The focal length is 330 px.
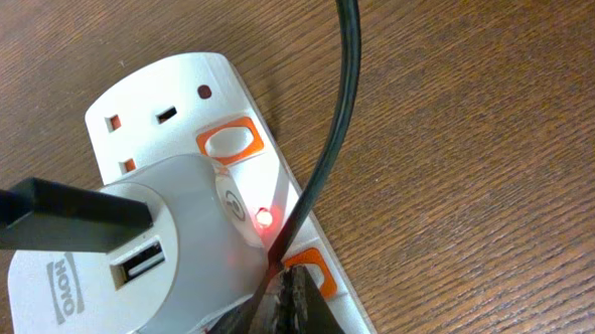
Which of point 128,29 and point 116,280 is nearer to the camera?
point 116,280

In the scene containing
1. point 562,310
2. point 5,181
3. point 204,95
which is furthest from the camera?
point 5,181

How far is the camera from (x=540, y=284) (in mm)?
108

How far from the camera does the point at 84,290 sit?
0.079m

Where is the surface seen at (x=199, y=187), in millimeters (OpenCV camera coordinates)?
(-27, 6, 91)

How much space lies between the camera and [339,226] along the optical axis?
12.7 centimetres

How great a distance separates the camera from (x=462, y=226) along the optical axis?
11.8 centimetres

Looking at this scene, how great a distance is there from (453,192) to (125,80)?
14.1 cm

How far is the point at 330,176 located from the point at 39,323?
0.100 metres

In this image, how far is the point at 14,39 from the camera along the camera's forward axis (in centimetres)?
19.9

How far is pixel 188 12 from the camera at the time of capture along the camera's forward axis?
0.171 meters

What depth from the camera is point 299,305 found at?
0.068 m

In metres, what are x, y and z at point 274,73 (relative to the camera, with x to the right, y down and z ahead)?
(-0.011, -0.043, 0.150)

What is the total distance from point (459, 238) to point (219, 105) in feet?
0.342

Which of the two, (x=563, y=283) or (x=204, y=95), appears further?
(x=204, y=95)

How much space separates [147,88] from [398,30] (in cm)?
11.1

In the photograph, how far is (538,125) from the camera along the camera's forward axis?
0.394ft

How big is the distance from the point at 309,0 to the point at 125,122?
102 millimetres

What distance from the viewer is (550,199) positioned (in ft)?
0.373

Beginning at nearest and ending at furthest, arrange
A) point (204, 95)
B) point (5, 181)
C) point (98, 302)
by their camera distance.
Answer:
point (98, 302) < point (204, 95) < point (5, 181)

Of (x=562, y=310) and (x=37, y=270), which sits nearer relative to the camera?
(x=37, y=270)

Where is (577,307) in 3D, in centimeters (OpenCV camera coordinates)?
(8.8, 4.4, 10.5)

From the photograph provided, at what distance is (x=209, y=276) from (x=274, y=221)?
0.045 metres
